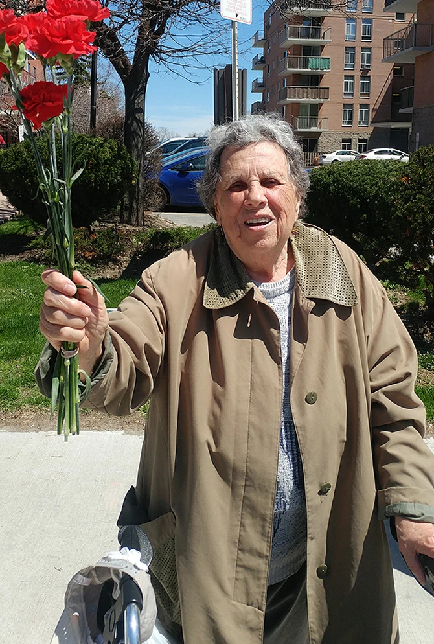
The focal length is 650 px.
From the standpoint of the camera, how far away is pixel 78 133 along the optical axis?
954 centimetres

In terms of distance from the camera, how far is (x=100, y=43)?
914 cm

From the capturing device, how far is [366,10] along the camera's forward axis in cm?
5947

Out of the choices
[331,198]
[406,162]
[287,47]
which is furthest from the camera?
[287,47]

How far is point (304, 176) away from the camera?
2.06 meters

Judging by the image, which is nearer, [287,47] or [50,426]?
[50,426]

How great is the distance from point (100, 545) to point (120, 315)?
5.92 feet

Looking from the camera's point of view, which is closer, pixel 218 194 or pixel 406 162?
pixel 218 194

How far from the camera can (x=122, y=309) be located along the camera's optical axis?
1.81m

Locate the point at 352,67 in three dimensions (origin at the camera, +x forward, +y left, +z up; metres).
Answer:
(59.25, -12.41, 23.43)

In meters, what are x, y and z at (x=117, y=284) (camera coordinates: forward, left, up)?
(7.57, 1.16, 0.44)

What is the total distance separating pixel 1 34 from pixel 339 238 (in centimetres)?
665

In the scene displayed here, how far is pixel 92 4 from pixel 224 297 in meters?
0.81

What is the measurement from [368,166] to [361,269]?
5690 mm

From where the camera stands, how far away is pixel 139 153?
35.0 ft

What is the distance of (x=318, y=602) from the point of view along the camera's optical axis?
1.82 meters

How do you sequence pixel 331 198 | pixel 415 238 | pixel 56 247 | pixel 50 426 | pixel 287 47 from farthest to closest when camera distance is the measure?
pixel 287 47, pixel 331 198, pixel 415 238, pixel 50 426, pixel 56 247

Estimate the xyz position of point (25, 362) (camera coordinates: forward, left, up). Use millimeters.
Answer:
(5205, 1536, -324)

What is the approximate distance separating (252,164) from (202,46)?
8.29 meters

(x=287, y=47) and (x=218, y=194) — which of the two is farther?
(x=287, y=47)

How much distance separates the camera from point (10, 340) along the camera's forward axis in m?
5.62

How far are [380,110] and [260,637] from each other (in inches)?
2454

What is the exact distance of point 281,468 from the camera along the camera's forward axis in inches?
71.2
